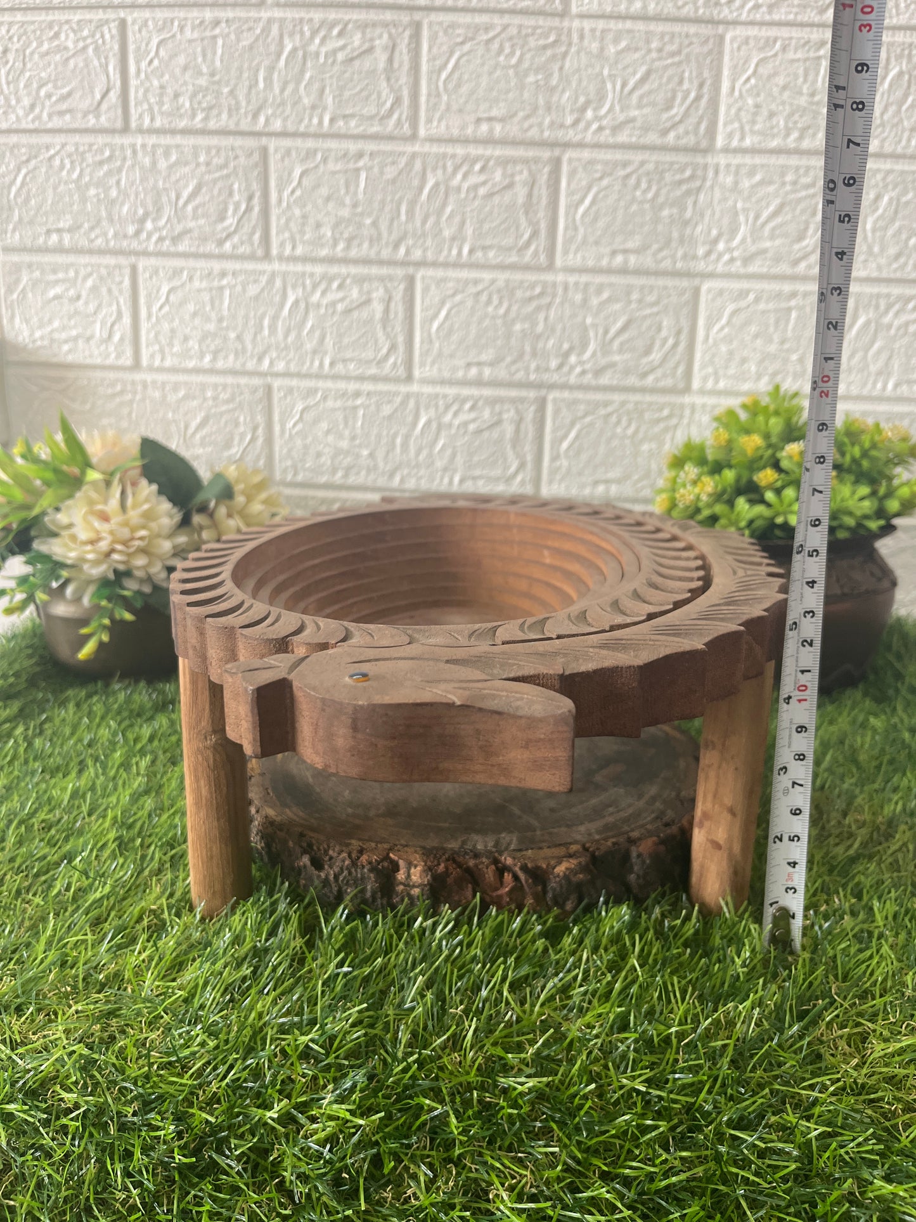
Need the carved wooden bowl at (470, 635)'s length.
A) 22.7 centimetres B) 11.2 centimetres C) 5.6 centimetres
A

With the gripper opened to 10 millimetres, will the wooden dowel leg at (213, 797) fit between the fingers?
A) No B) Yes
A

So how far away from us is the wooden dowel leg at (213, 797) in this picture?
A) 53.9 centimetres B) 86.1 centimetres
A

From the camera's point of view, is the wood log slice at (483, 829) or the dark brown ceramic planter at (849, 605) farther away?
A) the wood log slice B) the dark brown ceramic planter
B

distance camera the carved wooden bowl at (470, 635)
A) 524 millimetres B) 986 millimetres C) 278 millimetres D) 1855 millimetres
A

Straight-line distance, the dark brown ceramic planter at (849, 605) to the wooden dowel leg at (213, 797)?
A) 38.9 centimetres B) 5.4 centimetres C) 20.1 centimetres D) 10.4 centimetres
A

